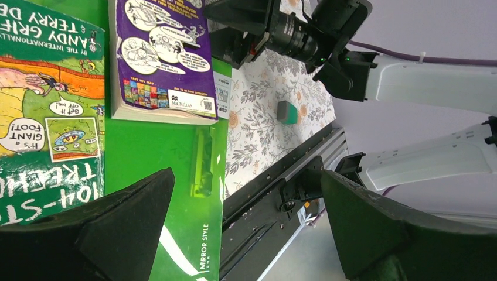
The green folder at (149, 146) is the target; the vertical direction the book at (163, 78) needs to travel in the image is down.
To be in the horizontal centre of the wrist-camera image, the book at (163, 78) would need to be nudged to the right.
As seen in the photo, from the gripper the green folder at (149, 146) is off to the left.
